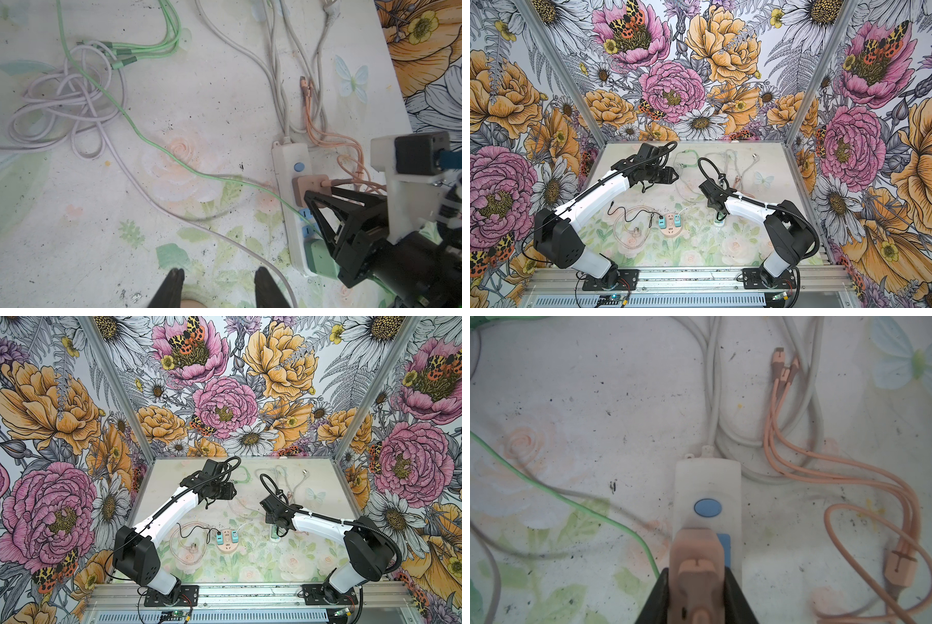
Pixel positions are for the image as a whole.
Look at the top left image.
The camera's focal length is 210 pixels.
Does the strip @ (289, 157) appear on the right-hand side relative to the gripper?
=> yes
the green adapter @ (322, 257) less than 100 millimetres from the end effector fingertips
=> no
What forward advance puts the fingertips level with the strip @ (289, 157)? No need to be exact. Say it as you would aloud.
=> two hundred twenty-five millimetres
